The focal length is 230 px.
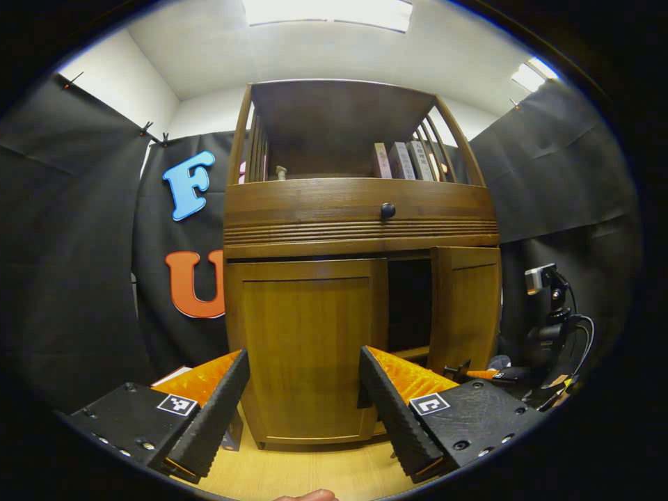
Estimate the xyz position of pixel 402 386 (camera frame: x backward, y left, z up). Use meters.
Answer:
(-0.085, -0.035, -0.073)

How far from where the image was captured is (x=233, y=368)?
0.333 feet

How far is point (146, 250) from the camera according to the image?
0.593m

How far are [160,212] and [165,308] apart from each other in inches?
15.67

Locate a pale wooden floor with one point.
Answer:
[298,473]

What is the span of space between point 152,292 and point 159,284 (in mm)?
50

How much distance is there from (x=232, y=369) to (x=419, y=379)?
102 millimetres

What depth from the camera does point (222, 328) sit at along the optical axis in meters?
0.648

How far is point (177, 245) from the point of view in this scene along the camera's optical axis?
2.064ft

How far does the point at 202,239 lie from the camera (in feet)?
2.140

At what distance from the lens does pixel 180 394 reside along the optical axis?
62 millimetres

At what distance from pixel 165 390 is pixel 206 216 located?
2.377 ft

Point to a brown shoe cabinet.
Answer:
(361,229)

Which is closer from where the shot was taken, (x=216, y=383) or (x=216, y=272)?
(x=216, y=383)

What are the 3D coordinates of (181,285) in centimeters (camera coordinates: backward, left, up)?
(-61.8, 51.4, -13.6)

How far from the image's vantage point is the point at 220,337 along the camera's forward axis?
2.116 feet

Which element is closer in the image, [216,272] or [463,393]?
[463,393]

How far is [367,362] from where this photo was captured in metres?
0.122
